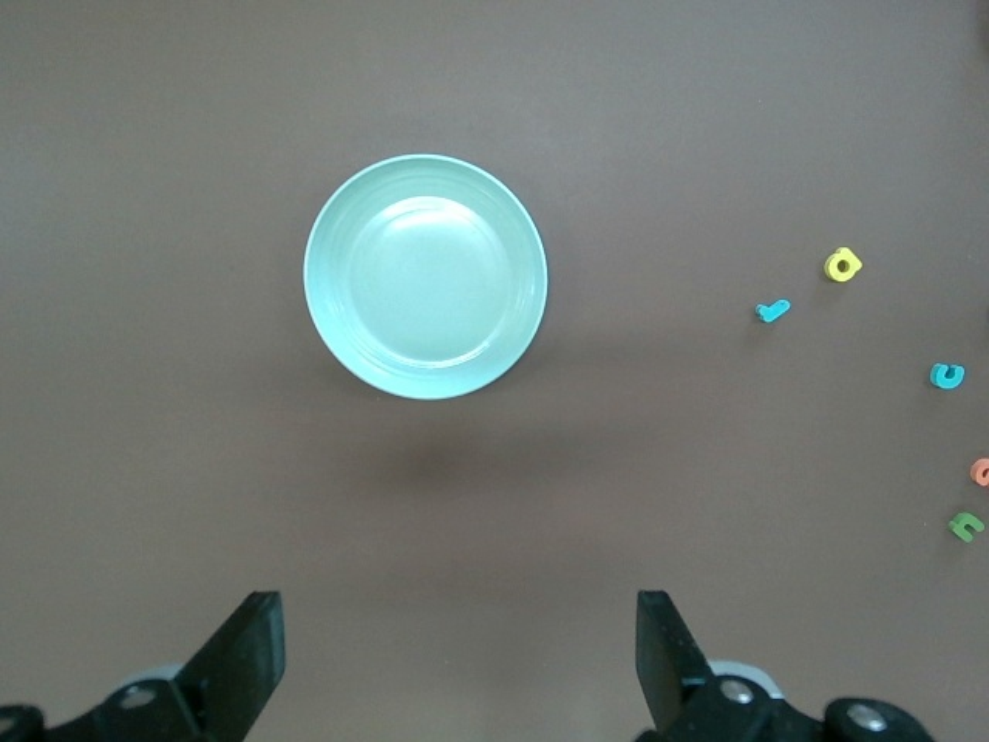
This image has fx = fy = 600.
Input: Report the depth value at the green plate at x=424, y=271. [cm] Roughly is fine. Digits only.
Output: 50
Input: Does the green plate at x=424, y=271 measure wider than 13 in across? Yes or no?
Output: no
